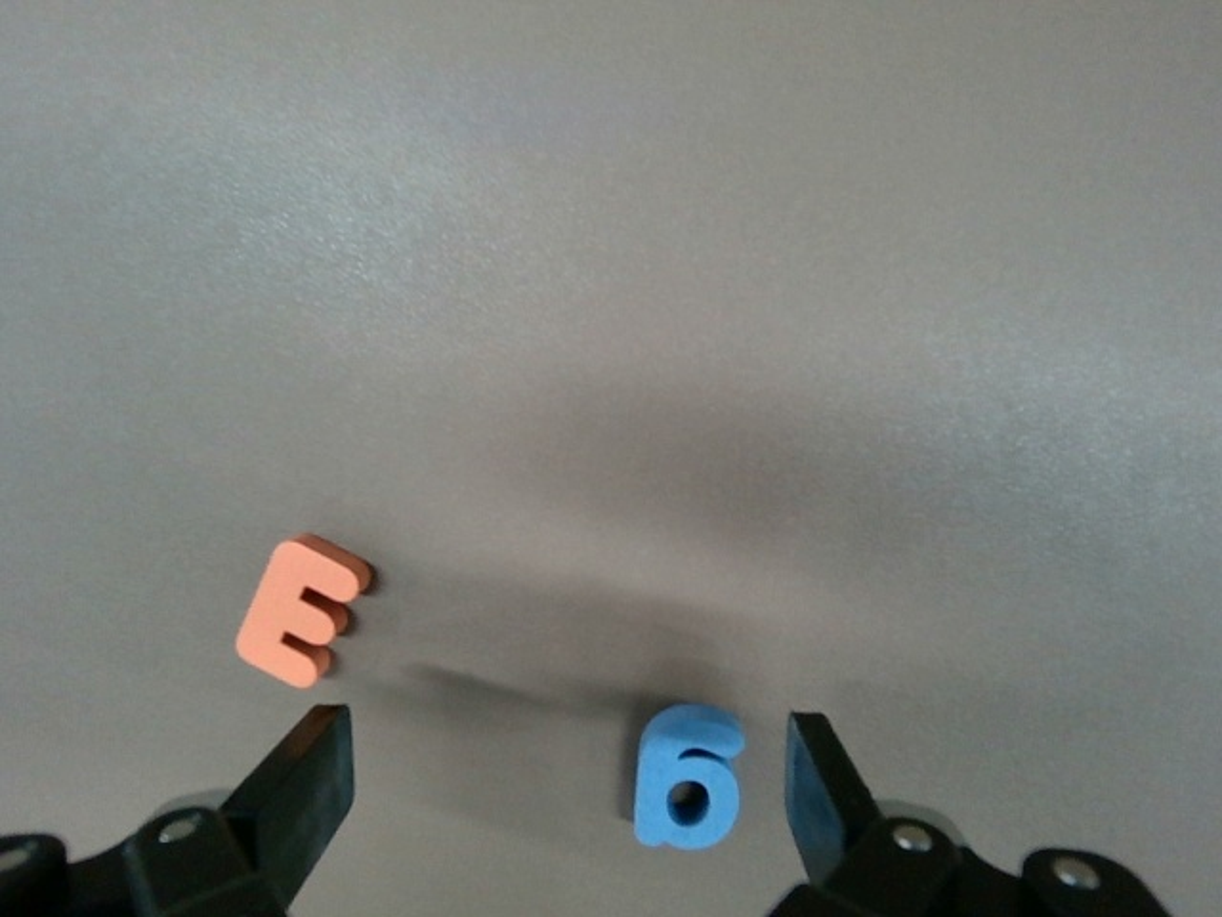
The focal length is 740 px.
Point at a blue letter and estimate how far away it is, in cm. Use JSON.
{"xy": [690, 744], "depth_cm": 16.7}
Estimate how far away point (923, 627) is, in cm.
16.9
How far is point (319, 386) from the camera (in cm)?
16.4
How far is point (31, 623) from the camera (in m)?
0.175
